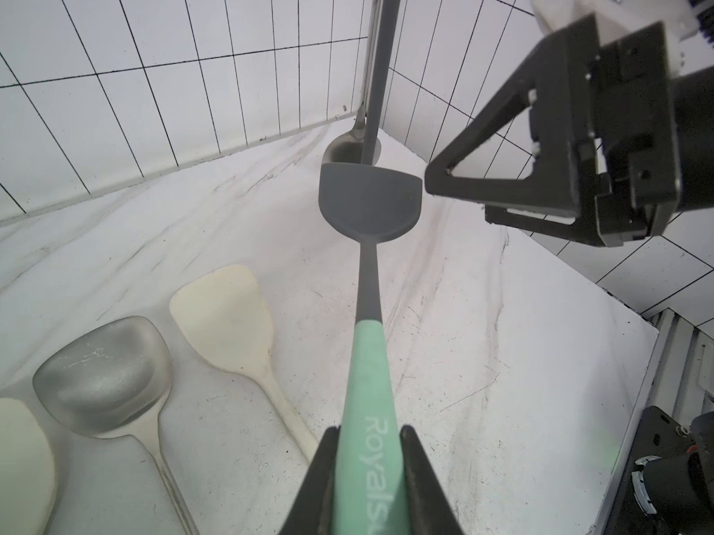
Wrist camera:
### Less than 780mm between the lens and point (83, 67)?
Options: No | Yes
Yes

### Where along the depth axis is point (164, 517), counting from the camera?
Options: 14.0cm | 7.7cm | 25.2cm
25.2cm

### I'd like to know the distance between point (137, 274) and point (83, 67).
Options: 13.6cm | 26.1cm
26.1cm

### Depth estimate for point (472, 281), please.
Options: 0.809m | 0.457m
0.457m

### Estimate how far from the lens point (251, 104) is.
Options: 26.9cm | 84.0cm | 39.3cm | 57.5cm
57.5cm

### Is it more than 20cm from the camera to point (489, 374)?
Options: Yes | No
Yes

